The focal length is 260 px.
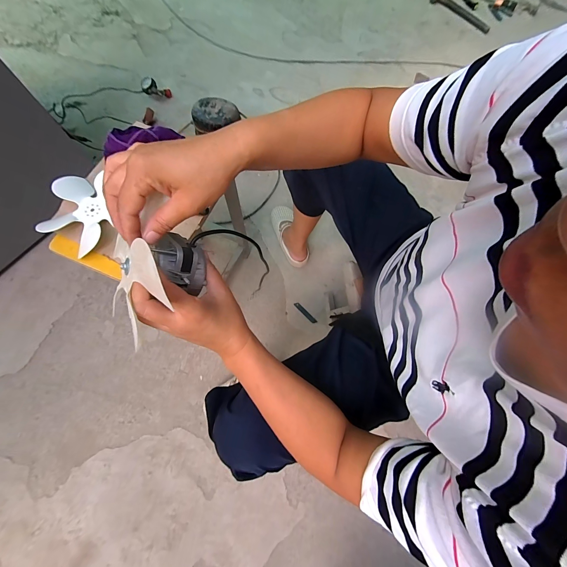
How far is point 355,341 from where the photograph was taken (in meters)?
0.468

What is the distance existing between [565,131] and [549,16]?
2.134 meters

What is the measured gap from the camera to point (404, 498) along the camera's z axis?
0.739 feet

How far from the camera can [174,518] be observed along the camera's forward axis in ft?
2.362

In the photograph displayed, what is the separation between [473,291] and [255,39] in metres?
1.657

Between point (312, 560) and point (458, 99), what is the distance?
1.001 m

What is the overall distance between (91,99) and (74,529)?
1.564 metres

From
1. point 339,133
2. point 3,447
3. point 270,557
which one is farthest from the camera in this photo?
point 3,447

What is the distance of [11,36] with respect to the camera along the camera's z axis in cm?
127.0

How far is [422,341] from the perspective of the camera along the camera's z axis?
28.8 cm

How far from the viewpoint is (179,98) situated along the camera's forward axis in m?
1.220

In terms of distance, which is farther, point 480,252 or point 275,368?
point 275,368

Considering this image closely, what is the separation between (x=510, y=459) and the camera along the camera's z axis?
0.587ft

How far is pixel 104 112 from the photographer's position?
1.196 metres

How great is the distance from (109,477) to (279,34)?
6.420 ft

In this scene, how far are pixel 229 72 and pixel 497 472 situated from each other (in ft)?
5.260

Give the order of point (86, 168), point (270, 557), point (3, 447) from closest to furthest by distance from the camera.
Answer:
point (270, 557) → point (3, 447) → point (86, 168)

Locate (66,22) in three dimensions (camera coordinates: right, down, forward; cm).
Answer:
(-108.8, -131.0, 131.2)

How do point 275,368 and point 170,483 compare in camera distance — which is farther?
point 170,483

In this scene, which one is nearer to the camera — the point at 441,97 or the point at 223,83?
the point at 441,97

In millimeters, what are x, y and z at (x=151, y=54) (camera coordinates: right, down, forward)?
(-641, -1114, 1271)

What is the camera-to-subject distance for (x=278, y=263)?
0.939 m

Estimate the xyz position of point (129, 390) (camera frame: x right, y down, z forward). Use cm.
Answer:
(-48.4, 33.7, 82.1)
